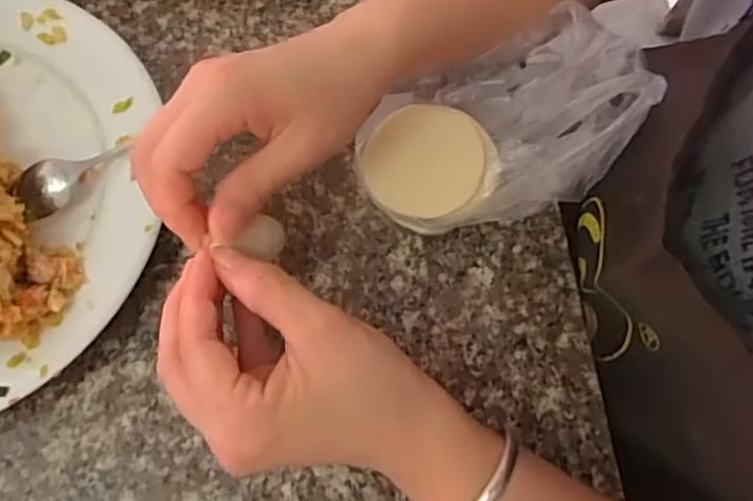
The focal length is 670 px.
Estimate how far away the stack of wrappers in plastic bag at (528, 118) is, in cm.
36.6
